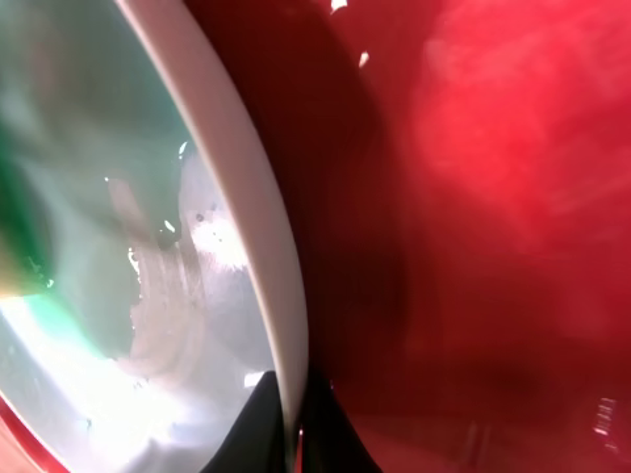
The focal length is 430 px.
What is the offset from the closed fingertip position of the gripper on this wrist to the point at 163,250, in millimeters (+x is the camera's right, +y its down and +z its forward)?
(-32, -31, 7)

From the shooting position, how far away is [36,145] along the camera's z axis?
0.365 feet

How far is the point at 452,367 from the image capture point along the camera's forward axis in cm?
7.5

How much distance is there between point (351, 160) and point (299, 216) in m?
0.016

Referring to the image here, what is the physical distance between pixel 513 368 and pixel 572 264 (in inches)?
0.80

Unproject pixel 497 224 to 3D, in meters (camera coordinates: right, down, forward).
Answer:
(0.026, -0.002, 0.062)

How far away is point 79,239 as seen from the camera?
0.120m

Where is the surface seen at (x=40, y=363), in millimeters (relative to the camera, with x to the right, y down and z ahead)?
(-108, 50, 161)

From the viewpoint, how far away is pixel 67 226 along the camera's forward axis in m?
0.120

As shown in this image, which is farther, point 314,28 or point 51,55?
point 51,55

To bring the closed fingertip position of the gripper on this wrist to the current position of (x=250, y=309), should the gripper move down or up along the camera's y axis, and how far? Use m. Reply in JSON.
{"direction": "up", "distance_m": 0.019}

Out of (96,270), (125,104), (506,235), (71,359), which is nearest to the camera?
(506,235)

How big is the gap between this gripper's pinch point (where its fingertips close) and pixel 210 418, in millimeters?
40

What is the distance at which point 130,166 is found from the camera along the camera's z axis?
0.096 meters

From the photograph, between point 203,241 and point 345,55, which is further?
point 203,241

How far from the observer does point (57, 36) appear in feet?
0.293

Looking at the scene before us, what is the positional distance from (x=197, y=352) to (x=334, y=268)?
0.053 metres

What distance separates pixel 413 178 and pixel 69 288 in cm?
12.0

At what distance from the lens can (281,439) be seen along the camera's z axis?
7.0 centimetres

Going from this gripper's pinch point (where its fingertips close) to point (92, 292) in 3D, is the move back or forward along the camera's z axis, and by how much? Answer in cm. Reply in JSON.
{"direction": "forward", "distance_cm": 3.3}

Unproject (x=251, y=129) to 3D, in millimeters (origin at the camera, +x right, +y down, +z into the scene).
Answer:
(-11, -19, 74)

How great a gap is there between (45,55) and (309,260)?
7.7cm

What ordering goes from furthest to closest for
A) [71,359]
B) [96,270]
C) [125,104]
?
[71,359] > [96,270] > [125,104]

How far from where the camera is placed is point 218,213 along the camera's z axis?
86mm

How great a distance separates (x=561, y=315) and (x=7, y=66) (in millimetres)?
131

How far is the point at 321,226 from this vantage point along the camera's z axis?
0.255 feet

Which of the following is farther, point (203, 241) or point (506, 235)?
point (203, 241)
